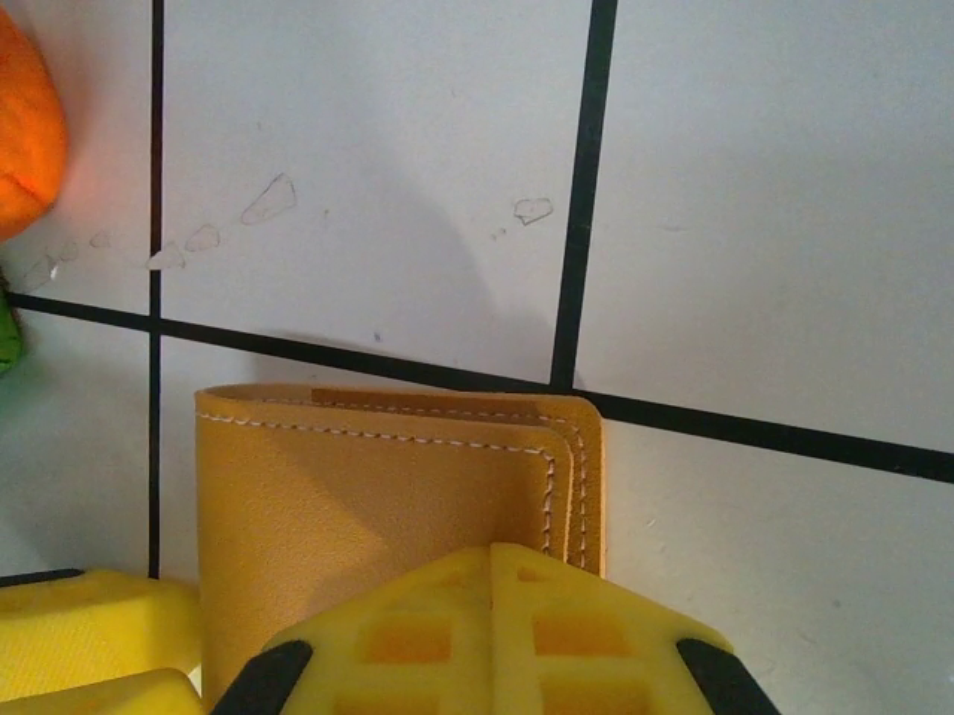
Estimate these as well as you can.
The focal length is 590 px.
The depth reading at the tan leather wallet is 0.10 meters.
